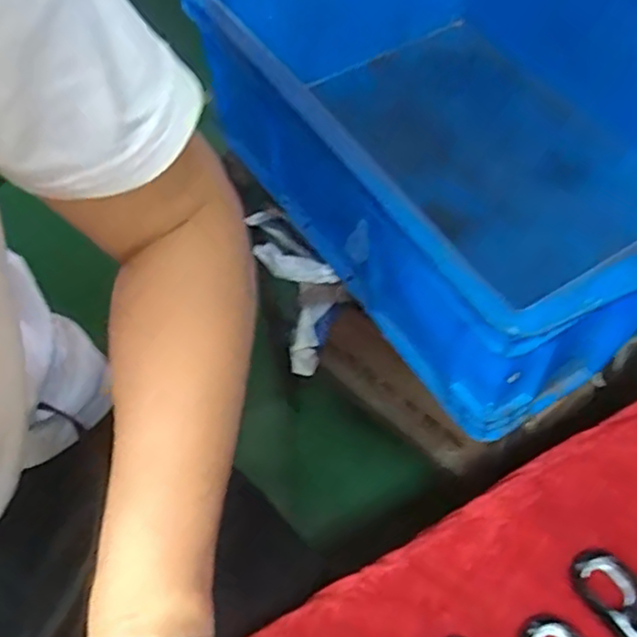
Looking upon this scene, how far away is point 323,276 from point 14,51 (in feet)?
1.31

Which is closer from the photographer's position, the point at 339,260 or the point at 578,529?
the point at 578,529

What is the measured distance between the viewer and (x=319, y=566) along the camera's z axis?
47.7cm

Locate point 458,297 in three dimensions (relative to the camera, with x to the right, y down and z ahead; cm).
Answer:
(8.7, -1.2, 40.1)

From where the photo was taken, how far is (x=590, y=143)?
681 millimetres

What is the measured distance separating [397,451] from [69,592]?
684 mm

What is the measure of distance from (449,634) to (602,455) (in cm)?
13.6

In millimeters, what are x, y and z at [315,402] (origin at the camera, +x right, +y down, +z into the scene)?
(-3, 143, 1093)

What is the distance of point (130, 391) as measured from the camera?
326mm

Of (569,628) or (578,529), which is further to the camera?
(578,529)

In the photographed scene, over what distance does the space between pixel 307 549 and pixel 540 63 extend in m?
0.57

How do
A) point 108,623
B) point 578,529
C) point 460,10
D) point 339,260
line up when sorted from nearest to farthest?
point 108,623 → point 578,529 → point 339,260 → point 460,10

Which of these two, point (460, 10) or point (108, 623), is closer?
point (108, 623)

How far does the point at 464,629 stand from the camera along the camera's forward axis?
320 millimetres

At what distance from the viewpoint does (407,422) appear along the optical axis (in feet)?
2.73

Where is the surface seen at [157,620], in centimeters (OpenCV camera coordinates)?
(-7.0, 13.2, 28.0)

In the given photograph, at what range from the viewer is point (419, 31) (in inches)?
31.61

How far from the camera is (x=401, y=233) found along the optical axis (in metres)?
0.44

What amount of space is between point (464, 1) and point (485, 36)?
43mm

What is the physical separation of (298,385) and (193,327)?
78.3 centimetres

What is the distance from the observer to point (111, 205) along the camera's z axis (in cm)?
35.4

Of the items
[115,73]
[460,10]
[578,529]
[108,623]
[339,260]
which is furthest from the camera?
[460,10]

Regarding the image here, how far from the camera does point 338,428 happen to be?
3.548ft
